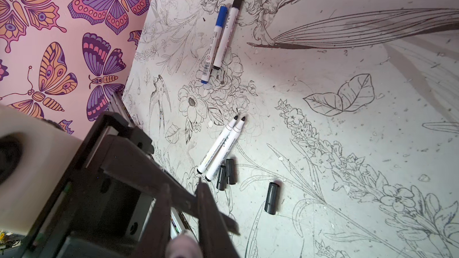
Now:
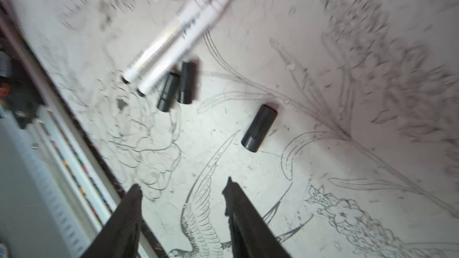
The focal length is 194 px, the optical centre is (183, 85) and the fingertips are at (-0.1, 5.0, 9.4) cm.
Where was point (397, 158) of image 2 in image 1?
[356, 215]
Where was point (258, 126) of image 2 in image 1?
[271, 197]
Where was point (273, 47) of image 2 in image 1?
[269, 148]
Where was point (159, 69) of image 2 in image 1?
[215, 164]
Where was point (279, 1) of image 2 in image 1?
[266, 124]
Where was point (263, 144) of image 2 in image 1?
[279, 210]
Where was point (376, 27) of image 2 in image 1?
[313, 134]
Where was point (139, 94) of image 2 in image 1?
[207, 180]
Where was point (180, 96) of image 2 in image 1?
[227, 179]
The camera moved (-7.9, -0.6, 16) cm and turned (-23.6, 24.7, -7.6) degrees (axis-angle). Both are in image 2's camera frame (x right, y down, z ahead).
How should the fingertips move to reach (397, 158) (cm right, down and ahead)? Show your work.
Match in image 1: (356, 215)
Lens distortion: small
Corrected for the turn = (356, 215) rotated by (23.6, -24.7, 7.6) degrees = (221, 116)
Shift in x = 221 − 397 = -176 px
Pixels from centre = 221 − 183 = 38 px
Depth = (focal length × move right − pixels from centre × move ahead) / shift = (194 × (-7.9) − 38 × 16) / (-176) = (-1532.6 − 608) / (-176) = -2140.6 / (-176) = 12.2 cm
Right of the camera ≈ 13.5 cm
Down from the camera ≈ 4.4 cm
From the fingertips = (right, down, depth) − fingertips = (13.5, 4.4, 12.2) − (-0.1, 5.0, 9.4) = (13.6, -0.6, 2.8) cm
Between the fingers? no
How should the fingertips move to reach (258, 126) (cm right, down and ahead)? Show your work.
Match in image 1: (271, 197)
Lens distortion: small
Corrected for the turn = (271, 197) rotated by (23.6, -24.7, 7.6) degrees = (169, 105)
Shift in x = 169 − 258 = -89 px
Pixels from centre = 169 − 183 = -14 px
Depth = (focal length × move right − pixels from centre × move ahead) / shift = (194 × (-7.9) − (-14) × 16) / (-89) = (-1532.6 − (-224)) / (-89) = -1308.6 / (-89) = 14.7 cm
Right of the camera = (x − centre x) × depth / focal length = (258 − 183) × 14.7 / 194 = 5.7 cm
Down from the camera = (y − centre y) × depth / focal length = (126 − 85) × 14.7 / 194 = 3.1 cm
From the fingertips = (right, down, depth) − fingertips = (5.7, 3.1, 14.7) − (-0.1, 5.0, 9.4) = (5.8, -1.9, 5.3) cm
Between the fingers? no
